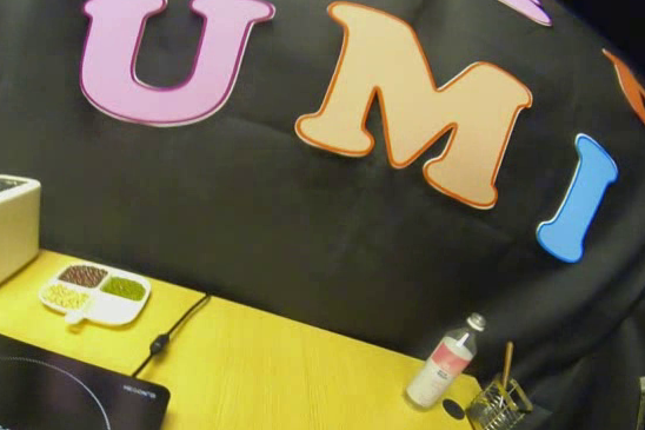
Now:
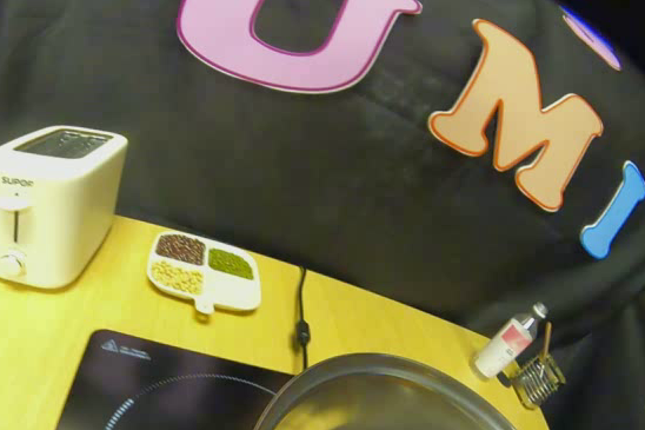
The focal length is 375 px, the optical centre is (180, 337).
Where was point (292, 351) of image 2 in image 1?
[145, 359]
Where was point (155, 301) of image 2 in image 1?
[40, 313]
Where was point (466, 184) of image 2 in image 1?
[366, 190]
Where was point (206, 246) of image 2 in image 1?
[109, 275]
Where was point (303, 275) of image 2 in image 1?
[203, 300]
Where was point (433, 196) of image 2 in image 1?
[333, 208]
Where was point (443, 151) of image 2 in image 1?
[326, 157]
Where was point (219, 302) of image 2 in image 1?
[90, 316]
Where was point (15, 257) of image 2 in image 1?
out of view
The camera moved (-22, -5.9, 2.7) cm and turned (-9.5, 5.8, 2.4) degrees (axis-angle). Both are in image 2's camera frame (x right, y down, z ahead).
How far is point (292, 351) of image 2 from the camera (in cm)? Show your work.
In image 1: (145, 359)
Lens distortion: small
With the camera's turn undone = (145, 359) rotated by (9.5, -5.8, -2.4) degrees = (106, 299)
Shift in x = 106 - 292 = -186 px
Pixels from centre = 106 - 180 = -74 px
Depth = (focal length * move right - pixels from centre * move ahead) / shift = (375 * (-22) - (-74) * 2.7) / (-186) = (-8250 - (-199.8)) / (-186) = -8050.2 / (-186) = 43.3 cm
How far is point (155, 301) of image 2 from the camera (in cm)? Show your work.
In image 1: (40, 313)
Lens distortion: too large to triangulate
Depth by eye ≈ 43.8 cm
